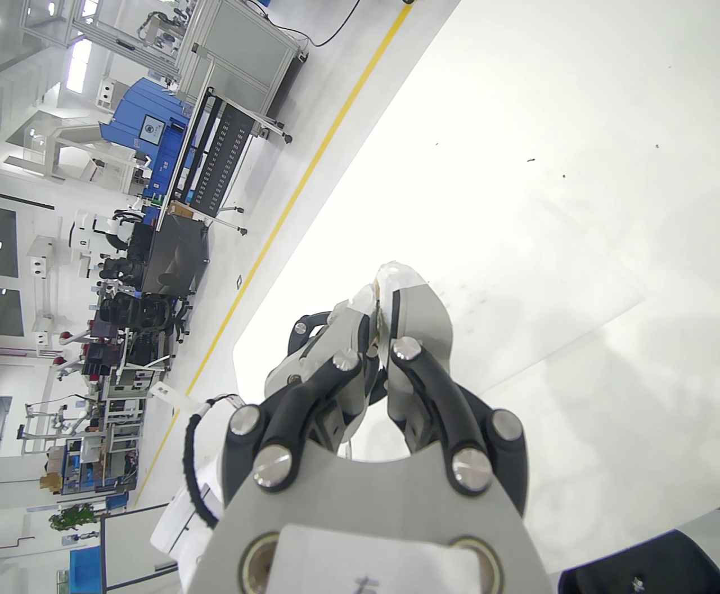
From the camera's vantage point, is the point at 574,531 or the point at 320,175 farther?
the point at 320,175

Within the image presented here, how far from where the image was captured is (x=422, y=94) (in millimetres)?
404

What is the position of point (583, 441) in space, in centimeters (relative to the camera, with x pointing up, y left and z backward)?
(-13.0, -18.2, -22.4)

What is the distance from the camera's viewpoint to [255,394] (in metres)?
0.641

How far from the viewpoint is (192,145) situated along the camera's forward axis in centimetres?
231.6

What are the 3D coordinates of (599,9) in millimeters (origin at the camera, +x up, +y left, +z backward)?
(293, -240, -250)

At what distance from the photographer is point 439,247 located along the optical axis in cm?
34.4

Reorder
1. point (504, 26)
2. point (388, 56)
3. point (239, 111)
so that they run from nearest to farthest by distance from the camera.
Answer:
point (504, 26) → point (388, 56) → point (239, 111)

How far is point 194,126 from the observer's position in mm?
2137

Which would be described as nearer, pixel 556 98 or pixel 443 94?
pixel 556 98

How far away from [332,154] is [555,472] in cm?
199.4

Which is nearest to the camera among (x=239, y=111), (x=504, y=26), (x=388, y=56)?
(x=504, y=26)

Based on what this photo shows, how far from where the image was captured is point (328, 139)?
192.3 cm

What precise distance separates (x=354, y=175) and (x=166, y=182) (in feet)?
9.048

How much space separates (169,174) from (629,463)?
10.496 ft

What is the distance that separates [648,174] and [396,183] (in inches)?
11.04

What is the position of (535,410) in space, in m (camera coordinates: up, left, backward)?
(-0.114, -0.156, -0.251)

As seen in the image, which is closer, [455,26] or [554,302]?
[554,302]

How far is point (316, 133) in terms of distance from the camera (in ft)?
6.811

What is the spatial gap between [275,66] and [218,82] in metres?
0.552

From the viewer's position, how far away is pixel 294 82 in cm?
264.8

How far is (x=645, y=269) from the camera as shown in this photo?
0.211 m

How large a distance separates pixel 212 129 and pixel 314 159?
42.25 inches
